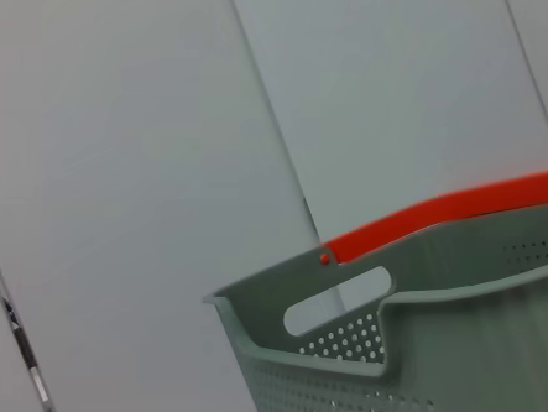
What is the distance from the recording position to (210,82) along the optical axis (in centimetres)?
89.5

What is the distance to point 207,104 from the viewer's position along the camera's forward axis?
2.925 ft

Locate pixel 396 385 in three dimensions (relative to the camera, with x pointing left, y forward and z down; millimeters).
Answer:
(-59, 362, 87)

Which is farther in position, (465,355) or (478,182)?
(478,182)

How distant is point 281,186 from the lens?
0.919 m

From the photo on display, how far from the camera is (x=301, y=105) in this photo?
2.844 ft

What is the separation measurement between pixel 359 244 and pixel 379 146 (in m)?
0.146

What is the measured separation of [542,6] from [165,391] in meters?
0.558

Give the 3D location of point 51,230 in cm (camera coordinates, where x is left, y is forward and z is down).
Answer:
(23.9, 81.3, 2.7)

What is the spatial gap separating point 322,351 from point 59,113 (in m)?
0.403

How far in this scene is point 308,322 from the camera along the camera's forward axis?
92.6 cm

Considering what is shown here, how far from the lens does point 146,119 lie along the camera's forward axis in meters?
0.862

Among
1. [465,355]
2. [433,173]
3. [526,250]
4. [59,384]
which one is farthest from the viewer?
[59,384]

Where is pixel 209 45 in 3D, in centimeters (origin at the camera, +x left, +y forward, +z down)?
(7.7, 89.9, -19.3)

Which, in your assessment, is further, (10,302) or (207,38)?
(207,38)

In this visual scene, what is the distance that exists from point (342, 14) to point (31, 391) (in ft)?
1.656

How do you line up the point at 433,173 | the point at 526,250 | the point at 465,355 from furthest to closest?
the point at 433,173, the point at 526,250, the point at 465,355

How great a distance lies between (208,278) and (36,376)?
211 millimetres

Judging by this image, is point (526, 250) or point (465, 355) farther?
point (526, 250)

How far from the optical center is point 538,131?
0.594 meters

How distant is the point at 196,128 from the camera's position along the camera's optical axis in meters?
0.884

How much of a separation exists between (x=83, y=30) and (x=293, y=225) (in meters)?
0.333

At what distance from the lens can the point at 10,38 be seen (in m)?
0.813
